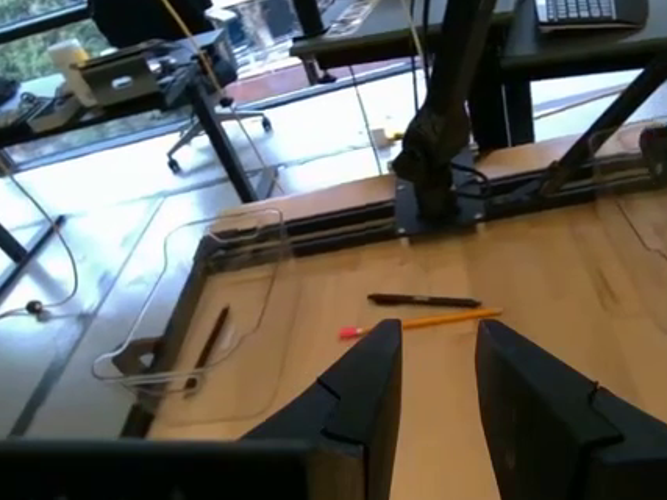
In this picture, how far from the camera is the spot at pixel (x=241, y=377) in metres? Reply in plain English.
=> The spot at pixel (x=241, y=377) lies at roughly 0.624 m from the camera.
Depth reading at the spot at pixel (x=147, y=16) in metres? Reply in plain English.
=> Looking through the camera, the spot at pixel (x=147, y=16) is about 2.676 m away.
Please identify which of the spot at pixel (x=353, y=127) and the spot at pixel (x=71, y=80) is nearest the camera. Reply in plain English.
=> Of the spot at pixel (x=353, y=127) and the spot at pixel (x=71, y=80), nearest the camera position is the spot at pixel (x=71, y=80).
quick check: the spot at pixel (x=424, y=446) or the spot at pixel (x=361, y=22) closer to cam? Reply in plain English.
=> Weighing the spot at pixel (x=424, y=446) against the spot at pixel (x=361, y=22) for camera distance, the nearer is the spot at pixel (x=424, y=446).
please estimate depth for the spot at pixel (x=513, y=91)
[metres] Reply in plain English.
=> The distance between the lens and the spot at pixel (x=513, y=91) is 0.988 m.
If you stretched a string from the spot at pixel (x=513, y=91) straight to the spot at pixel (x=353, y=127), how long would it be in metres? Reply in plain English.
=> The actual distance between the spot at pixel (x=513, y=91) and the spot at pixel (x=353, y=127) is close to 1.921 m.
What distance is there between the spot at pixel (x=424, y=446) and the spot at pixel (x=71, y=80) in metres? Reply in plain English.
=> The real-world distance between the spot at pixel (x=424, y=446) and the spot at pixel (x=71, y=80) is approximately 2.041 m.
